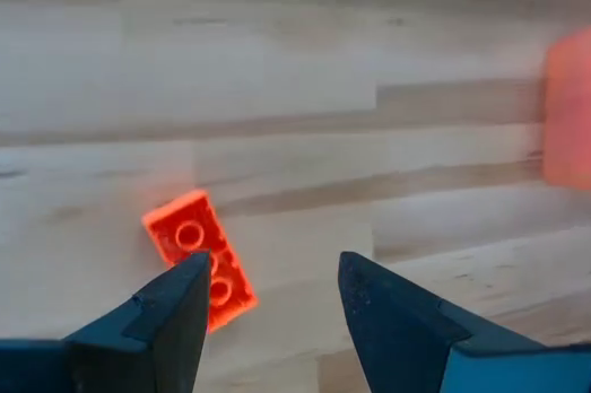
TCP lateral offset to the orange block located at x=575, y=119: Right 23 centimeters
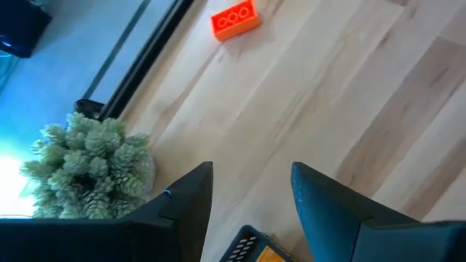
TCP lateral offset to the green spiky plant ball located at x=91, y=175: Left 16 centimeters
